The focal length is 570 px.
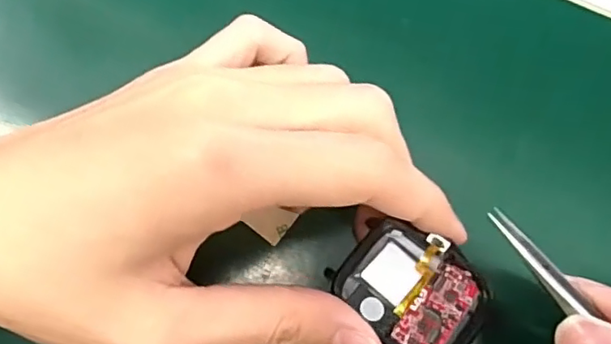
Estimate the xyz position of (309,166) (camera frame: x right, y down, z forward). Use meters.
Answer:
(0.001, -0.001, 0.148)

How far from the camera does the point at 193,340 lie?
154 millimetres

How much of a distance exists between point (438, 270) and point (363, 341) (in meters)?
0.035

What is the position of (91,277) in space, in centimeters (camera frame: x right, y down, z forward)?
(-5.6, 2.7, 14.7)

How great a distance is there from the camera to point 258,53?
19.9cm

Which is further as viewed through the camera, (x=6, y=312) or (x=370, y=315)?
(x=370, y=315)

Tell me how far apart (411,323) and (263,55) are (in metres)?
0.102

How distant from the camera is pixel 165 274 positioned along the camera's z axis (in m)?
0.158

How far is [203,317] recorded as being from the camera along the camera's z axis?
0.156 meters

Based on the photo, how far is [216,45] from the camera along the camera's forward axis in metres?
0.196

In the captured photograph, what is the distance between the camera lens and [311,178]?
0.149m

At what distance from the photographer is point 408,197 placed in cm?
16.1

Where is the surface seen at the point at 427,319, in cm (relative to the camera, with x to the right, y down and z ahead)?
(3.7, 4.5, 17.4)

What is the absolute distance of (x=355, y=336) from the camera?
0.165 meters

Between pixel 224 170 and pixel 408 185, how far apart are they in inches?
2.11

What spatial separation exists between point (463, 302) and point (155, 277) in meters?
0.093

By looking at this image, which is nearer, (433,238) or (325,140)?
(325,140)

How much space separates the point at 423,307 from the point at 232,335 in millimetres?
60

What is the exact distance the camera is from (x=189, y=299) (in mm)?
156
